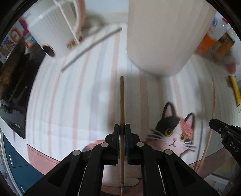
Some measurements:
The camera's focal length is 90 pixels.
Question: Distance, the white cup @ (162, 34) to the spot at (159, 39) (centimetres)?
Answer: 1.0 cm

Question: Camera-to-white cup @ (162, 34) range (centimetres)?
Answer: 8.9 cm

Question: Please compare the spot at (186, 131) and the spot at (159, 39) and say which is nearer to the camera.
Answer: the spot at (159, 39)

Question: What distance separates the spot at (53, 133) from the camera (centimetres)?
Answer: 16.3 cm

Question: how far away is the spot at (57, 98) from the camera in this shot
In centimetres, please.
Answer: 18.4 cm

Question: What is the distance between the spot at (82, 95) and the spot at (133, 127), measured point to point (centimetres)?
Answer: 12.3 cm

